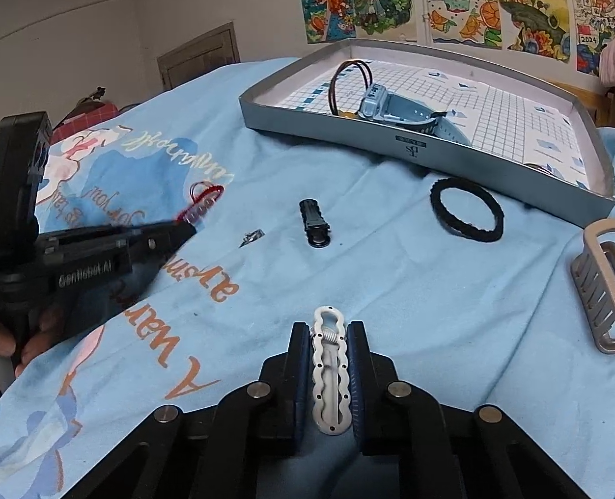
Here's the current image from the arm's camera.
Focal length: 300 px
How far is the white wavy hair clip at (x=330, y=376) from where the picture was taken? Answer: ~9.4 centimetres.
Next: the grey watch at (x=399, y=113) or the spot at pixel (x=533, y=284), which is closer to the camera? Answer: The spot at pixel (x=533, y=284).
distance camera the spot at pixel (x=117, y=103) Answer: ~184.4 centimetres.
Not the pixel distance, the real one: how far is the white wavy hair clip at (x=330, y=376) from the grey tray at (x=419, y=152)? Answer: ~17.7 centimetres.
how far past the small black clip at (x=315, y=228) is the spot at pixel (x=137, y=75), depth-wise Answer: ~172.3 centimetres.
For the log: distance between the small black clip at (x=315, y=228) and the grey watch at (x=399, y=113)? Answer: ~14.2 centimetres.
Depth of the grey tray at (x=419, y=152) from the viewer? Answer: ~20.7 centimetres.
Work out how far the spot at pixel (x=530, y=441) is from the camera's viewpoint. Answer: ~4.5 centimetres.
